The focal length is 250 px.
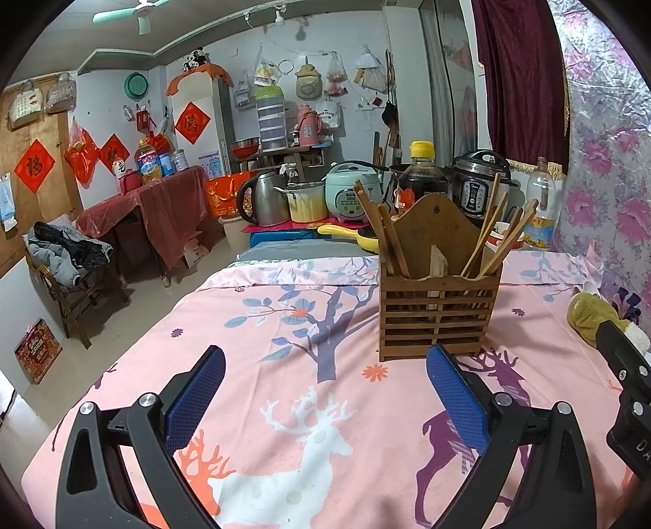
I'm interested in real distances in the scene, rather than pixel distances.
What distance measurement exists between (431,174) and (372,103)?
218.1 cm

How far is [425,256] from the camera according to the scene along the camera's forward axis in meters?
0.302

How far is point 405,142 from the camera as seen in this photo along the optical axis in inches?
75.16

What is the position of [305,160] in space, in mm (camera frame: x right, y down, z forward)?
(-185, -994, 1979)

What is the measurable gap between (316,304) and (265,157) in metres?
1.904

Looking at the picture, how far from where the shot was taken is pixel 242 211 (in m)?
0.973

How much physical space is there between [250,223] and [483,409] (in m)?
1.094

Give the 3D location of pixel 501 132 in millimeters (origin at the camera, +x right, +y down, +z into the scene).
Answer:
(732, -606, 731)

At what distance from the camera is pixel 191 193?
1687 mm

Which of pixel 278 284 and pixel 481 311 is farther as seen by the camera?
pixel 278 284

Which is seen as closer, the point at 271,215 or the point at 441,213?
the point at 441,213

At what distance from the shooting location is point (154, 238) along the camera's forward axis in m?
1.315

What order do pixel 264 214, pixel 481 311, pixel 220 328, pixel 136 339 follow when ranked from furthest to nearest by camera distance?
1. pixel 136 339
2. pixel 264 214
3. pixel 220 328
4. pixel 481 311

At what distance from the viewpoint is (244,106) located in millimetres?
1964

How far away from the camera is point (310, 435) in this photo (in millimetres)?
213

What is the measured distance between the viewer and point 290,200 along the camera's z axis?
0.955 metres

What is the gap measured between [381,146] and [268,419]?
2391 millimetres

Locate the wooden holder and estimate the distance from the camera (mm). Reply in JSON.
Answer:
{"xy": [439, 309], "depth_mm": 266}
